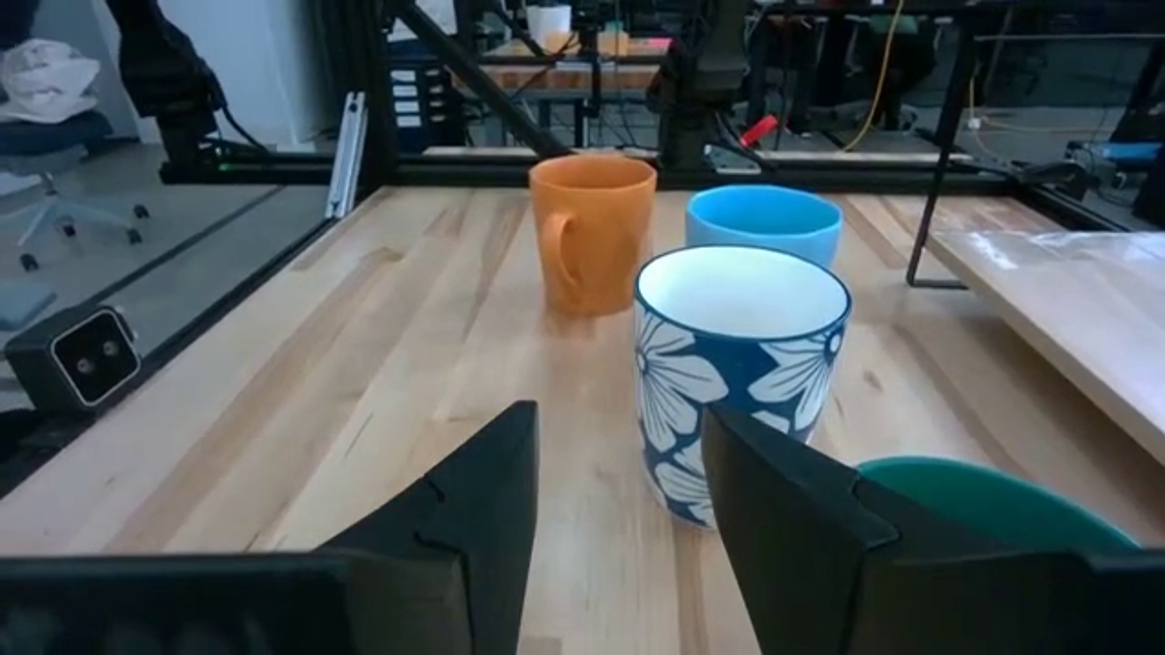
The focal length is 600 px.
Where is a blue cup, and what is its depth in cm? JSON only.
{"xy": [747, 215], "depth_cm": 38.4}
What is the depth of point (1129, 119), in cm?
331.3
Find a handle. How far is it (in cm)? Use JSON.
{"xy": [559, 219], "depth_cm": 37.7}
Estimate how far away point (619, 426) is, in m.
0.325
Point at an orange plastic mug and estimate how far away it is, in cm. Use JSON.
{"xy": [592, 281], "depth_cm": 41.4}
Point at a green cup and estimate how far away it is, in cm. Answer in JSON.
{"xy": [1002, 506], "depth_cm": 15.1}
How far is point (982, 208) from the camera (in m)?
0.625
